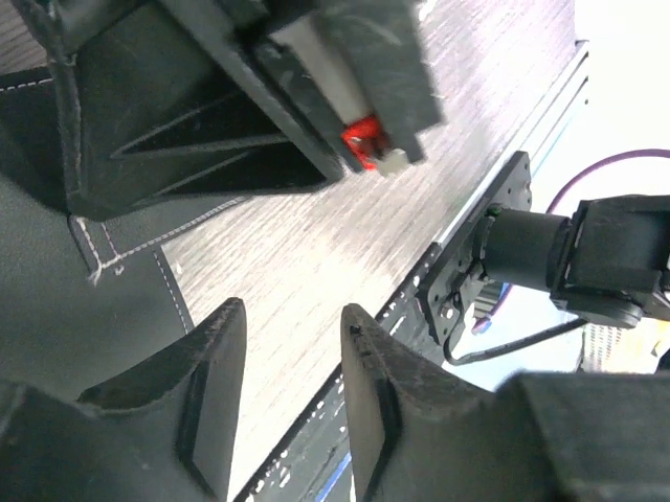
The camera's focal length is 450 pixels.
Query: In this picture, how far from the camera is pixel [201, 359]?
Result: Roughly 9.1 cm.
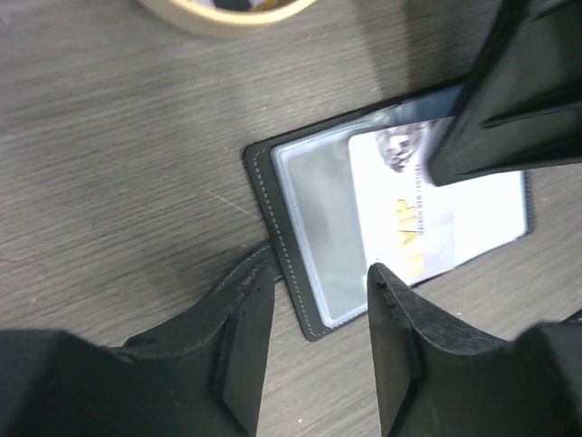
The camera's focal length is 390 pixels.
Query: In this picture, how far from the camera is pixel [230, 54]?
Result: Roughly 15.7 cm.
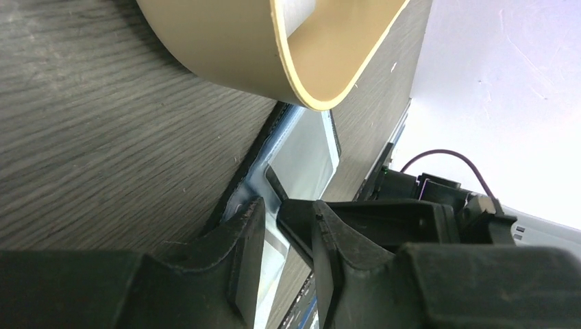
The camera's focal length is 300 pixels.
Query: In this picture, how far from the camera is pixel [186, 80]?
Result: Roughly 9.2 cm.
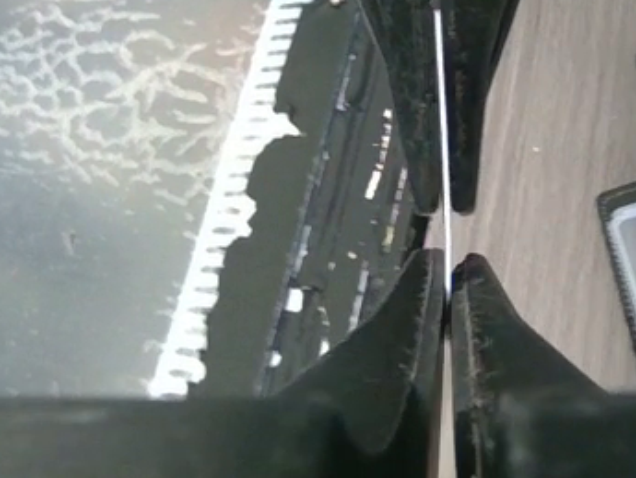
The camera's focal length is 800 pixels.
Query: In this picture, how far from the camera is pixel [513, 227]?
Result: Roughly 35.6 cm.
